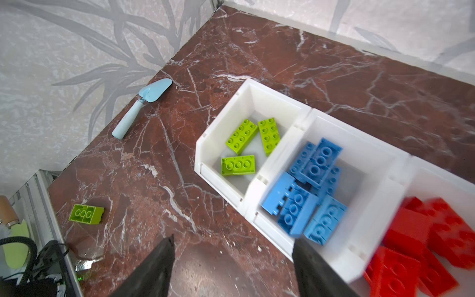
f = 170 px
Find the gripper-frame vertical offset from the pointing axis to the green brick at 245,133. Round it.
3 cm down

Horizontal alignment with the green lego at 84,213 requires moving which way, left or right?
left

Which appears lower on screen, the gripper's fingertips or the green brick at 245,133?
the gripper's fingertips

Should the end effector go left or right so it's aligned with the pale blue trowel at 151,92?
left

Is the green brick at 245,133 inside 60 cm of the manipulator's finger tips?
yes

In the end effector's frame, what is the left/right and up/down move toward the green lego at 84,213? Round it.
31 cm left; 19 cm down

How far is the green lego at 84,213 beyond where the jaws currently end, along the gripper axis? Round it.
20 cm

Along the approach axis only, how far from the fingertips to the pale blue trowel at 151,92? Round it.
38 cm

